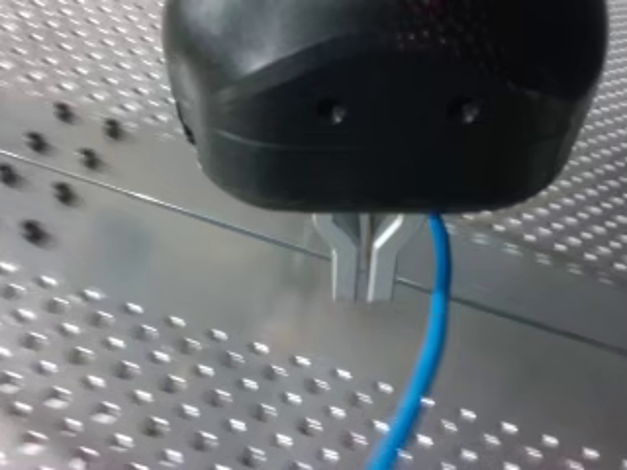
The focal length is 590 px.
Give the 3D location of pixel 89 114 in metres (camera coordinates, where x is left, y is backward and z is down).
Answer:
(0.134, -0.360, -0.072)

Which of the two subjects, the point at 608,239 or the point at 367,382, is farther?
the point at 608,239

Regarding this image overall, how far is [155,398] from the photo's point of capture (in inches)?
9.66

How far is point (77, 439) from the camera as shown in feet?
0.745

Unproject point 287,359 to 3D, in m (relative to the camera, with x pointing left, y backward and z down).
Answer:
(0.012, -0.273, 0.057)

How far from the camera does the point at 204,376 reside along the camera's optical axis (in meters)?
0.257

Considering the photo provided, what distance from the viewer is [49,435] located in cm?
22.6

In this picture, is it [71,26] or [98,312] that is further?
[71,26]

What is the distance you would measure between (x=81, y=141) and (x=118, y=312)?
12.1cm

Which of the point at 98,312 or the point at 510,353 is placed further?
the point at 510,353

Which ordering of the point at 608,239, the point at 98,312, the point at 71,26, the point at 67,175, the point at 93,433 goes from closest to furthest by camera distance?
the point at 93,433, the point at 98,312, the point at 67,175, the point at 608,239, the point at 71,26

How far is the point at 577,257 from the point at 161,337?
0.258 meters

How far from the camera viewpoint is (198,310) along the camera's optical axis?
28.0 cm

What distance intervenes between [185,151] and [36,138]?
8.0 centimetres

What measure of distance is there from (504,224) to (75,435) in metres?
0.274

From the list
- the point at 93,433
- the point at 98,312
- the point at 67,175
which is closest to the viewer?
the point at 93,433

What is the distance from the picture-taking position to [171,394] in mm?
248

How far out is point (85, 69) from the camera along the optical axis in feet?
1.277

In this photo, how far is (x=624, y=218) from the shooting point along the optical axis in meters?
0.414

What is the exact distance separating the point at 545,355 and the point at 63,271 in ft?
0.800

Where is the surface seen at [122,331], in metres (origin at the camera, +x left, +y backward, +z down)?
(0.084, -0.263, 0.043)

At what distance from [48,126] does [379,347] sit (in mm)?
225

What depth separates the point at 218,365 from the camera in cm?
26.2
